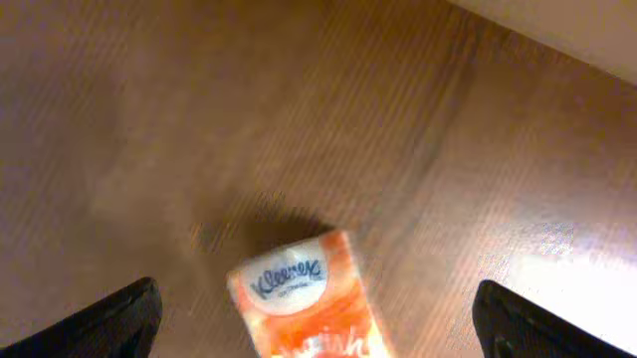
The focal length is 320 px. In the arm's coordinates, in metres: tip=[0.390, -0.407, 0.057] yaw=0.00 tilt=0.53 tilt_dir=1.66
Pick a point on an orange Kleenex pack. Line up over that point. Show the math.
Orange Kleenex pack: at (304, 297)
Where the gripper would land: (323, 262)
Offset right in the image ~ -0.009 m
Offset up in the image ~ -0.017 m
Image right, in the arm's axes = (cos(yaw), sin(yaw)) = (cos(0.00), sin(0.00)) = (1.000, 0.000)
Image up, in the arm's axes = (-sin(yaw), cos(yaw)) = (0.000, 1.000)
Move = offset right * image right + offset up * image up = -0.009 * (1.000, 0.000) + (-0.017) * (0.000, 1.000) = (-0.009, -0.017) m
Goal = tip + move = (0.390, -0.407) + (-0.009, -0.017) = (0.381, -0.424) m
Length of the move = sqrt((-0.009)**2 + (-0.017)**2) = 0.019 m
Lined up already (within 0.02 m)? 0.019 < 0.02, so yes
